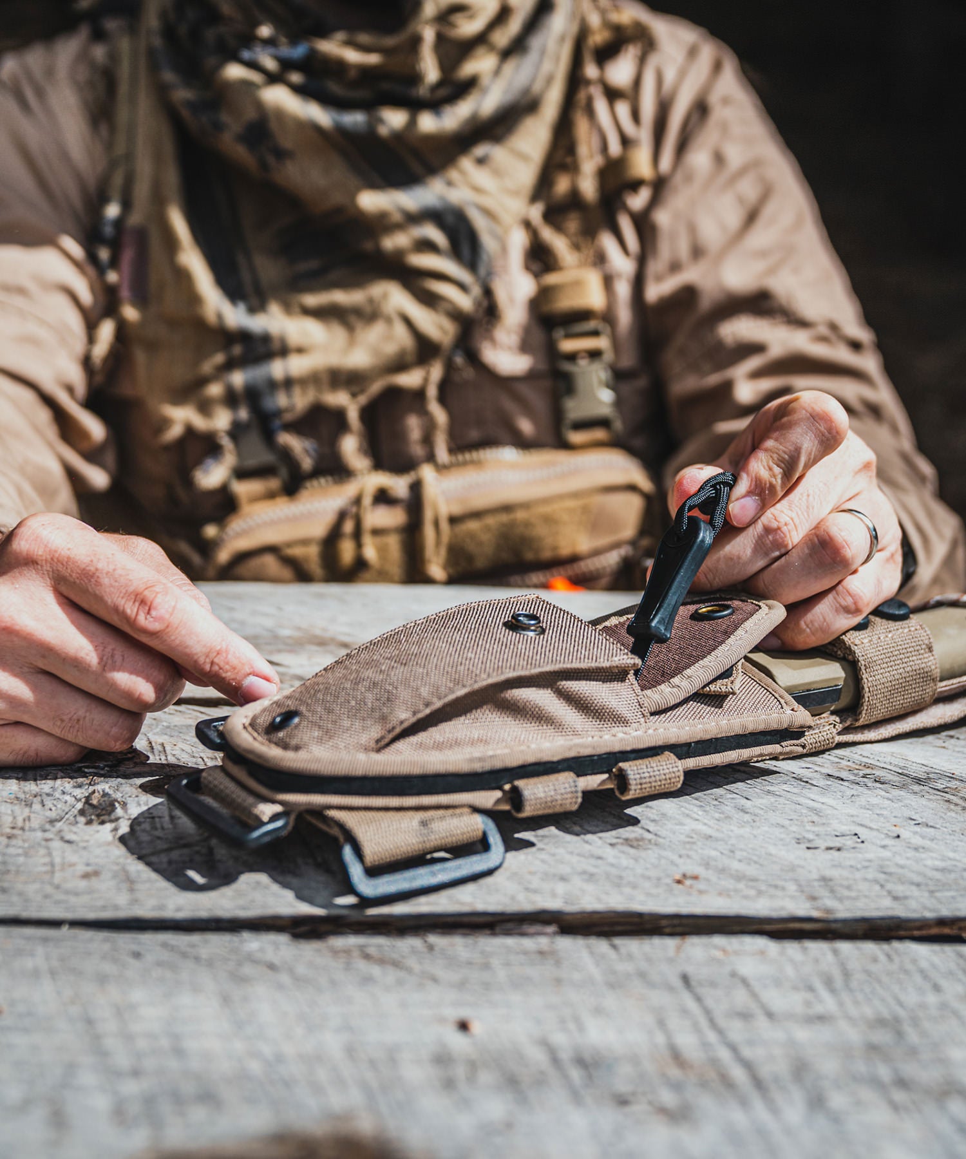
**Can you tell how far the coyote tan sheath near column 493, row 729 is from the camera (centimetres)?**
around 39.1 centimetres

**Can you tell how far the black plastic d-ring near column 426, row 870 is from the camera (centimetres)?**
around 36.1 centimetres

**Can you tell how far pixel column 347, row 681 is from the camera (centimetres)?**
around 39.2 centimetres

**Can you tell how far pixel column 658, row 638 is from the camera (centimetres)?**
around 43.5 centimetres

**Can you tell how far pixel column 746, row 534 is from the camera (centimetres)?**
around 48.9 centimetres

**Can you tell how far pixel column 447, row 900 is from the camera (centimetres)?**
around 36.3 centimetres

